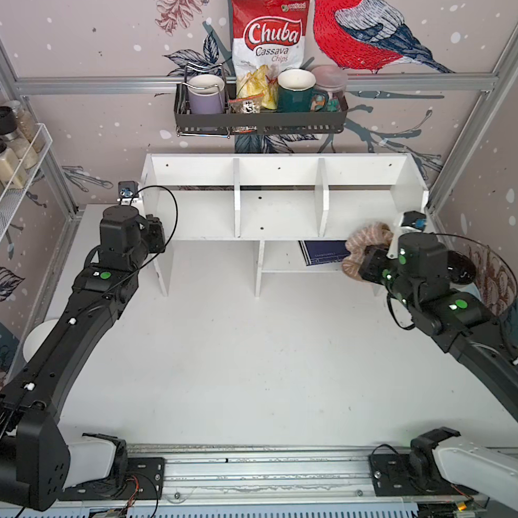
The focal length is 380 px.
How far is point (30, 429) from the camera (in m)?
0.394
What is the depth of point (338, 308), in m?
0.982
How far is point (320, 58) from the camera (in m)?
0.944
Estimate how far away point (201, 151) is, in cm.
116.6
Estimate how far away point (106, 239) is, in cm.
59.9
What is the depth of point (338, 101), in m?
0.900
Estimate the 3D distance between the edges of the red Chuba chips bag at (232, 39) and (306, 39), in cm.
16.7
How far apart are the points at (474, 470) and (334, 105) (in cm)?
74.9
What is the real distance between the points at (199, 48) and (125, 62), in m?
0.184
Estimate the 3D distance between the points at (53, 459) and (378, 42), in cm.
103.0
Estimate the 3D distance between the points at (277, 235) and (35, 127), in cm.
61.6
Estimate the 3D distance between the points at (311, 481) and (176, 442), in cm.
28.4
